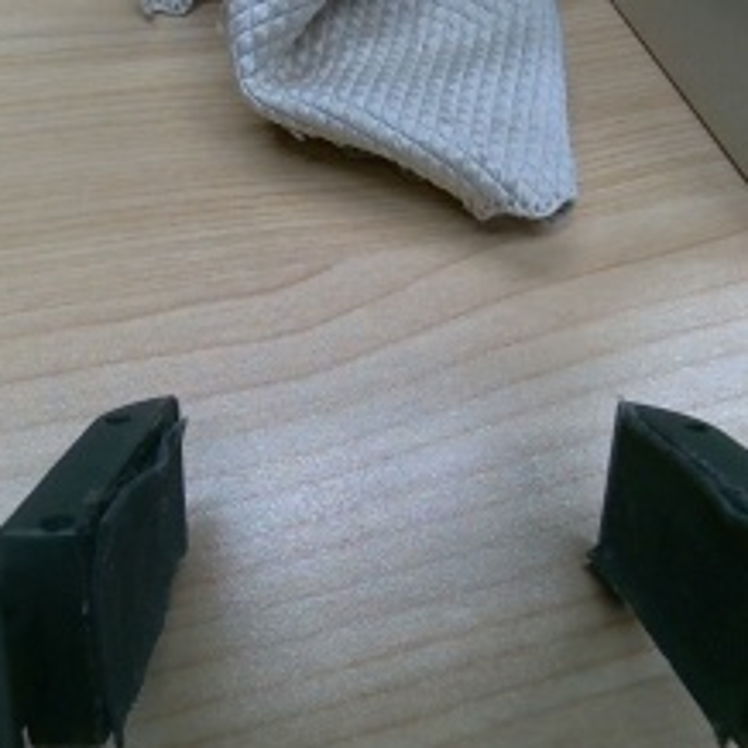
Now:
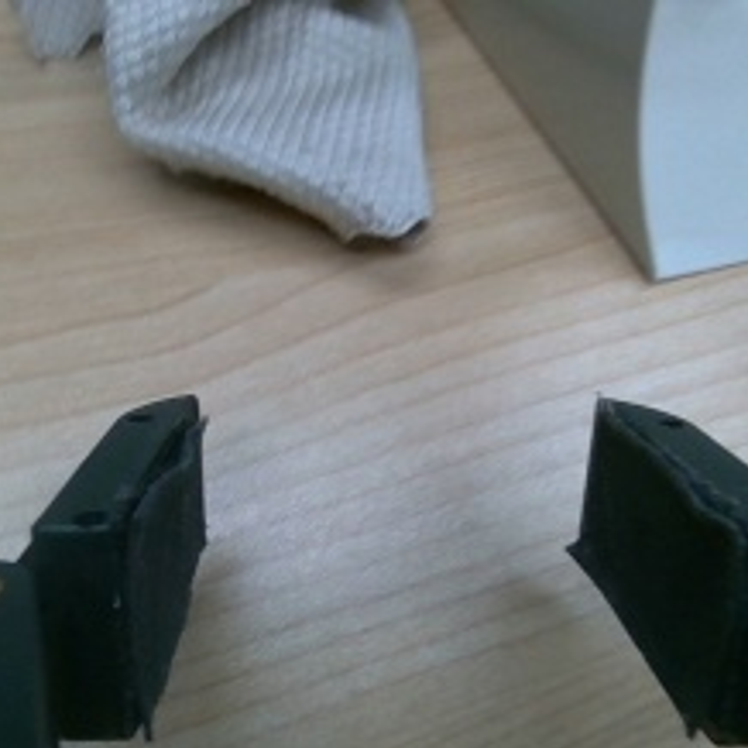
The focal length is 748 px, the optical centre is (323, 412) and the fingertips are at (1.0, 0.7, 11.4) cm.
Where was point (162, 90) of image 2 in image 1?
[287, 50]
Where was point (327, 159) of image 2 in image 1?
[467, 130]
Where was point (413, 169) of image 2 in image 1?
[559, 144]
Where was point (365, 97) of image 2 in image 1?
[507, 62]
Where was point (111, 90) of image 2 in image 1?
[233, 49]
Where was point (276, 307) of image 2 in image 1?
[404, 289]
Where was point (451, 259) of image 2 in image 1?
[593, 243]
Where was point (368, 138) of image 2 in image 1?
[511, 108]
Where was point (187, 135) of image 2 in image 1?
[313, 100]
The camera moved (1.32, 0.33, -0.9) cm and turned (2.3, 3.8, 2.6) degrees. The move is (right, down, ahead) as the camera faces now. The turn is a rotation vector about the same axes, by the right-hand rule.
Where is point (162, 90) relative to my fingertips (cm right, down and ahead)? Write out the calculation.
Same point in image 1: (287, 50)
Lens distortion: small
With the camera's turn undone = (287, 50) rotated by (-2.3, -3.8, -2.6) degrees = (223, 87)
Parallax in x = 223 - 162 = 61 px
Pixels from centre = 223 - 323 = -100 px
Depth = (focal length · move right - pixels from centre · move ahead) / parallax = (748 · 1.32 - (-100) · (-0.9)) / 61 = (987.36 - 90) / 61 = 897.36 / 61 = 14.7 cm
Right of the camera = (x - centre x) · depth / focal length = (162 - 323) · 14.7 / 748 = -3.2 cm
Down from the camera = (y - centre y) · depth / focal length = (90 - 412) · 14.7 / 748 = -6.3 cm
Offset = (right, down, depth) - fingertips = (-3.2, -6.3, 14.7) - (1.0, 0.7, 11.4) = (-4.2, -7.0, 3.3) cm
Between the fingers? no
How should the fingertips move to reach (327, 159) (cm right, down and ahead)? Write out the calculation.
Same point in image 1: (467, 130)
Lens distortion: small
With the camera's turn undone = (467, 130) rotated by (-2.3, -3.8, -2.6) degrees = (403, 161)
Parallax in x = 403 - 327 = 76 px
Pixels from centre = 403 - 323 = 80 px
Depth = (focal length · move right - pixels from centre · move ahead) / parallax = (748 · 1.32 - 80 · (-0.9)) / 76 = (987.36 - (-72)) / 76 = 1059.36 / 76 = 13.9 cm
Right of the camera = (x - centre x) · depth / focal length = (327 - 323) · 13.9 / 748 = 0.1 cm
Down from the camera = (y - centre y) · depth / focal length = (159 - 412) · 13.9 / 748 = -4.7 cm
Offset = (right, down, depth) - fingertips = (0.1, -4.7, 13.9) - (1.0, 0.7, 11.4) = (-0.9, -5.4, 2.5) cm
Between the fingers? no
